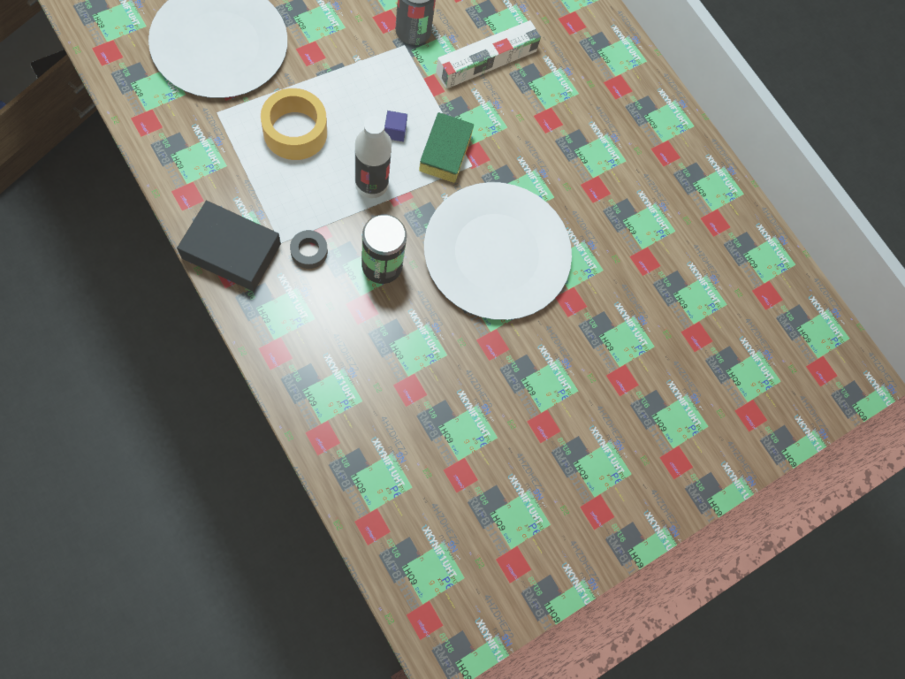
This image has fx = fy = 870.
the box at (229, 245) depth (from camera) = 4.4 ft.
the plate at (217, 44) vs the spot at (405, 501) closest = The spot at (405, 501).
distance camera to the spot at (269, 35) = 4.9 ft.
